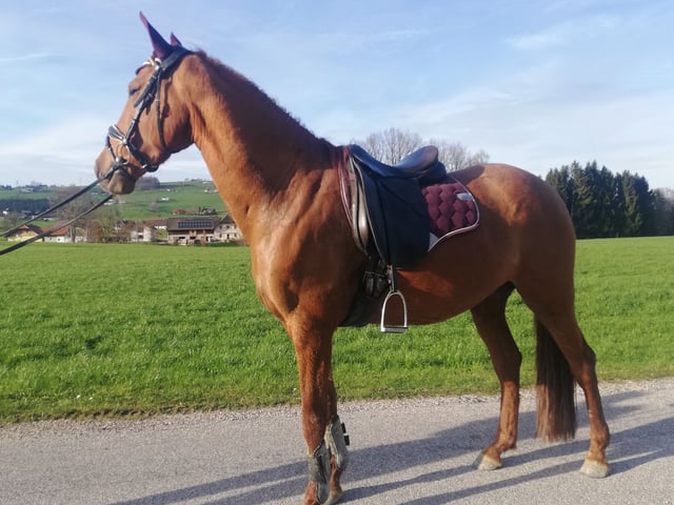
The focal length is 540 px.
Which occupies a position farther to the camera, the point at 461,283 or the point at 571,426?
the point at 571,426

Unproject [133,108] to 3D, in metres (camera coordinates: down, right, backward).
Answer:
(-0.91, -1.30, -3.36)

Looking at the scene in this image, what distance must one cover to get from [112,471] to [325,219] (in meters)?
2.45

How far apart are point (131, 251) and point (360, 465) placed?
3644 cm

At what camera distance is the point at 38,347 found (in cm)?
824

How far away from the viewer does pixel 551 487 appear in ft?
12.7

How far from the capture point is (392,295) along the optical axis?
3552mm

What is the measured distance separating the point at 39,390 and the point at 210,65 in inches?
174

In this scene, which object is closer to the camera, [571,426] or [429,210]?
[429,210]

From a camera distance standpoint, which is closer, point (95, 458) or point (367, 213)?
point (367, 213)

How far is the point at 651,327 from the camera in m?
9.69

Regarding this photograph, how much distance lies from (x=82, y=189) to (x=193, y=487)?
2.17 m

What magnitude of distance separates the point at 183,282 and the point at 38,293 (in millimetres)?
4289

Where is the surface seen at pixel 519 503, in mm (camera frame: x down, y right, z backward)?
(1624, 1179, -3623)

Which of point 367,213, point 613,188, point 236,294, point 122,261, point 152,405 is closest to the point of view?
point 367,213

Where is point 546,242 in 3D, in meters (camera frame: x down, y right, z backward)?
(-0.07, 1.51, -3.99)

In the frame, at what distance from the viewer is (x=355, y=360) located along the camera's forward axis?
727cm

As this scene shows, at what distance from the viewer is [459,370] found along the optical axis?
678 cm

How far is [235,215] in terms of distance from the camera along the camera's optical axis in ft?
11.5

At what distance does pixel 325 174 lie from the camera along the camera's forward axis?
349 cm

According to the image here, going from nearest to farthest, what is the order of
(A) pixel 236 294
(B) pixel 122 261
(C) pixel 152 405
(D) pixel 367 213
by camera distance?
(D) pixel 367 213
(C) pixel 152 405
(A) pixel 236 294
(B) pixel 122 261

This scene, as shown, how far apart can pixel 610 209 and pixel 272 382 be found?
69.6 meters

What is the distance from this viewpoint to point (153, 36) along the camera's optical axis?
10.6 feet
